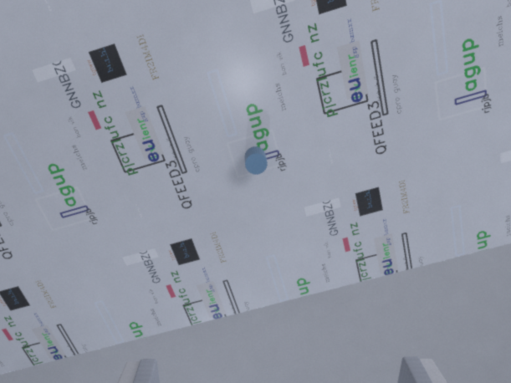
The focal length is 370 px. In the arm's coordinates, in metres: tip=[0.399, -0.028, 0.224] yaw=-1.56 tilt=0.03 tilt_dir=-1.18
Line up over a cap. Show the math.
Cap: at (255, 160)
Where the gripper would land: (250, 154)
Error right in the picture ~ 0.005 m
Error up in the picture ~ -0.006 m
Picture right, in the arm's axes = (cos(yaw), sin(yaw)) = (cos(-1.56), sin(-1.56)) = (0.011, -1.000)
Picture up, in the arm's axes = (-sin(yaw), cos(yaw)) = (1.000, 0.011)
Move = error right * picture right + error up * picture up = 0.005 * (0.011, -1.000) + (-0.006) * (1.000, 0.011) = (-0.006, -0.005) m
Target = tip + move = (0.399, -0.028) + (-0.006, -0.005) = (0.393, -0.033) m
Distance to move = sqrt((-0.006)**2 + (-0.005)**2) = 0.008 m
Lined up already (within 0.02 m)? 0.008 < 0.02, so yes
